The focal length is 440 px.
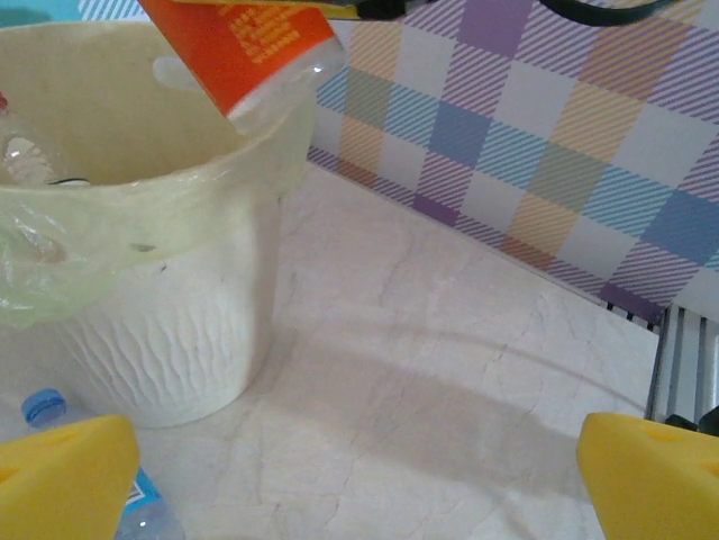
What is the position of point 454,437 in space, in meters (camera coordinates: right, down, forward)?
(0.108, 0.177, 0.469)

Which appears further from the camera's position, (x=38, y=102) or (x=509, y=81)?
(x=509, y=81)

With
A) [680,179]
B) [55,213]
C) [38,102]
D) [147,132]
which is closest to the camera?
[55,213]

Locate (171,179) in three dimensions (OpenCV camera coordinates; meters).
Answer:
(-0.097, -0.049, 0.234)

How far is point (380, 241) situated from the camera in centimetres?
68.2

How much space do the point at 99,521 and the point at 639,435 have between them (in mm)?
99

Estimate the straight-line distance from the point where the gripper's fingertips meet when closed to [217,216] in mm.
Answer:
210

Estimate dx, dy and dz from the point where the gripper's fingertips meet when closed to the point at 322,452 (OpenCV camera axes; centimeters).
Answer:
(-3.1, 14.6, 34.8)

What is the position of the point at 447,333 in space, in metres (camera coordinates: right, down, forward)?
(0.122, 0.080, 0.569)

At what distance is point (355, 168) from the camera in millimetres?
864

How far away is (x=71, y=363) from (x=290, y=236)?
36.5 cm

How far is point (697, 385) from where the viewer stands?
21.95 inches

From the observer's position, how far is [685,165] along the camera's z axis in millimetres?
561

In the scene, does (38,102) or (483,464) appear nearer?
(38,102)

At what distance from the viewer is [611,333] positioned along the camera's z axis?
60.4cm

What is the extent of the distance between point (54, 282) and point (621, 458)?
0.27m

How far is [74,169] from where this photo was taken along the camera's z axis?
1.380ft

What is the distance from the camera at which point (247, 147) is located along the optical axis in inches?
10.49

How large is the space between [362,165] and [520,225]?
0.32 metres

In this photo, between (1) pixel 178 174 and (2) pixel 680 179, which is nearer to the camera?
(1) pixel 178 174

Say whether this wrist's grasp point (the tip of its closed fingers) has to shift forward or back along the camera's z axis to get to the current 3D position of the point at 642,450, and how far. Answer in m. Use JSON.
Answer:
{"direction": "back", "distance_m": 0.019}

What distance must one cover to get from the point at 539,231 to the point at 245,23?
2.147 feet

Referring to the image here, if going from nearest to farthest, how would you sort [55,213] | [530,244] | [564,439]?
1. [55,213]
2. [564,439]
3. [530,244]

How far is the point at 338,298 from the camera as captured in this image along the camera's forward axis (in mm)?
588

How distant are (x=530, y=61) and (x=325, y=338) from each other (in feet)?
1.51

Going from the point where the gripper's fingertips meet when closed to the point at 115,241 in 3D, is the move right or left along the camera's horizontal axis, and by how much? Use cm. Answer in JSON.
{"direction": "left", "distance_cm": 13.2}

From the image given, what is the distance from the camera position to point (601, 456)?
85mm
